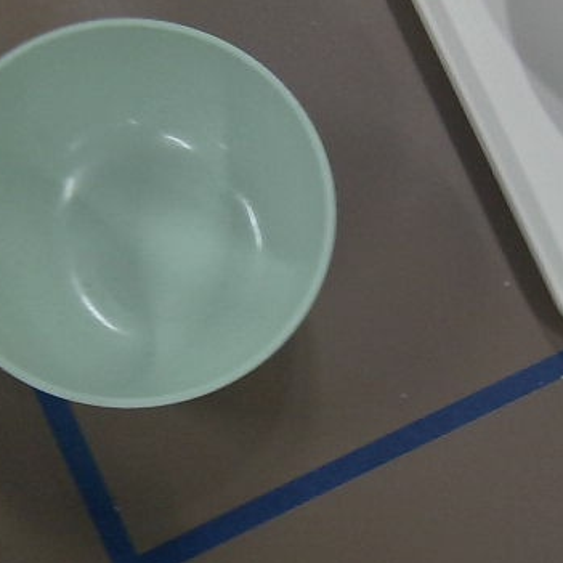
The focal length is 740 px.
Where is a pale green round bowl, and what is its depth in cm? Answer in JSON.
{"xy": [127, 206], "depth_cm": 28.8}
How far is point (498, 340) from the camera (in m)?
0.309
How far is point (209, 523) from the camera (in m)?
0.289
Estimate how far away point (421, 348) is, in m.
0.306
